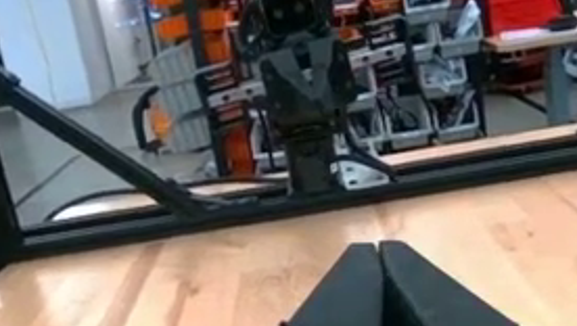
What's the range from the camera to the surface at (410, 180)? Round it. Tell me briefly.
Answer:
About 0.7 meters from the camera.
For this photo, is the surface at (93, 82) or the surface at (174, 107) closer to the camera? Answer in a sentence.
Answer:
It looks like the surface at (174, 107) is nearer.
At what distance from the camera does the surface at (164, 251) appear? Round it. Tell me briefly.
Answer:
0.7 meters, roughly.
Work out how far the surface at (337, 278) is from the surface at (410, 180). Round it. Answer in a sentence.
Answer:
I get 0.7 meters.
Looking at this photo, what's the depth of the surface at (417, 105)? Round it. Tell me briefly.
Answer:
Maybe 2.5 meters.
